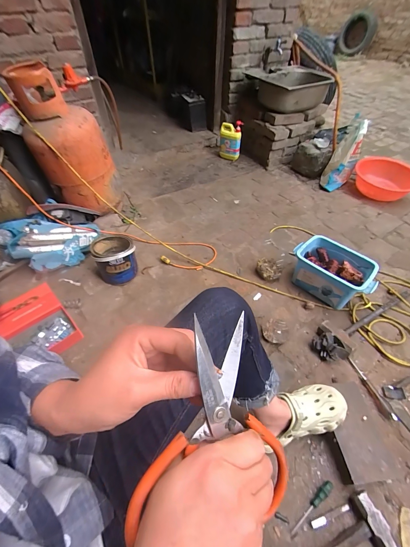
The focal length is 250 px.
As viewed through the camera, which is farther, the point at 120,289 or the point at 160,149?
the point at 160,149

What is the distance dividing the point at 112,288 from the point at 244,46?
1.53 metres

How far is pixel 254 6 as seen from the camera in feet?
4.33

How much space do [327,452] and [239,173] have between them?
1.48 meters

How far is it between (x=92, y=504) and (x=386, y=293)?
3.518 feet

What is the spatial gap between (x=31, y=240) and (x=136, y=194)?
0.68 meters

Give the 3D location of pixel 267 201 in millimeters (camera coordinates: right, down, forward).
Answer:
(355, -409, 1414)

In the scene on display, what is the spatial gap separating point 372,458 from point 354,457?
0.126 feet

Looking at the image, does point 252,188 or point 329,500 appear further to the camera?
point 252,188

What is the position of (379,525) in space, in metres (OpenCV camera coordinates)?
(0.363, 0.524, 0.521)

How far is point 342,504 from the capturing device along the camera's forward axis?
57.0cm

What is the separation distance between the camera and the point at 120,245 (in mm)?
1083

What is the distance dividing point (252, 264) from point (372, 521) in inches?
31.90

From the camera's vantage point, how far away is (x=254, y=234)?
1226 millimetres

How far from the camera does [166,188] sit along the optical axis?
62.71 inches

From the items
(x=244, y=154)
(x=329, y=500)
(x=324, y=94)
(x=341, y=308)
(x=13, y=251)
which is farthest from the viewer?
(x=244, y=154)

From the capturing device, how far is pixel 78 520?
25.8 centimetres

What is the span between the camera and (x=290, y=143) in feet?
4.94

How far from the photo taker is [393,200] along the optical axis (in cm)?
131.1

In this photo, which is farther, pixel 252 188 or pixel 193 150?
pixel 193 150

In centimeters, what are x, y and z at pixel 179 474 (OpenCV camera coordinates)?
(-1.8, 14.6, 18.2)

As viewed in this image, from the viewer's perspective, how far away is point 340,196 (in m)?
1.39

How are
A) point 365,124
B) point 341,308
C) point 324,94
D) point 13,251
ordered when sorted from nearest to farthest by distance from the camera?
1. point 341,308
2. point 13,251
3. point 365,124
4. point 324,94
